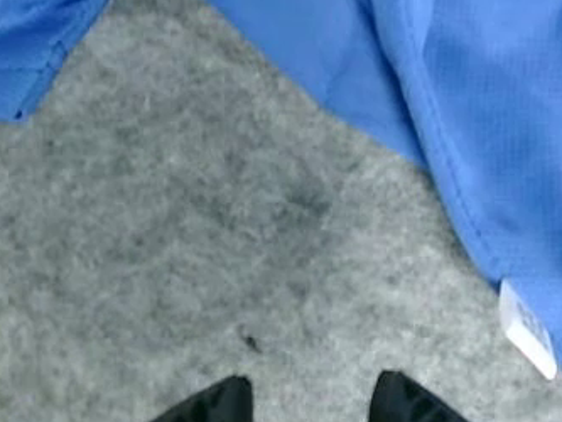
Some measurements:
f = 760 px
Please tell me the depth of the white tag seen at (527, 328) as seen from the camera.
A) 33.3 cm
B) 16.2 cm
B
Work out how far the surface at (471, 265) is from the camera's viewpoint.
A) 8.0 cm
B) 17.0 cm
B
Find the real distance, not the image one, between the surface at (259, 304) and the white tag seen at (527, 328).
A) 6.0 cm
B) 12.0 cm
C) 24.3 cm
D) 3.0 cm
A
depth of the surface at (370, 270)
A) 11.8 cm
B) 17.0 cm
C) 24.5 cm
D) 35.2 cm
B
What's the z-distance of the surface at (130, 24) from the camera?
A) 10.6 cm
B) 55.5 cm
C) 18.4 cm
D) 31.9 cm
C
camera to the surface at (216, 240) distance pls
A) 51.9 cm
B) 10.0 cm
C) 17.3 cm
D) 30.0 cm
C
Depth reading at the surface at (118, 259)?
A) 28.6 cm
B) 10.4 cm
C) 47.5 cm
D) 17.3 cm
D
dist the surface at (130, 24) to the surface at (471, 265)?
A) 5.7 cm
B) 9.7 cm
B
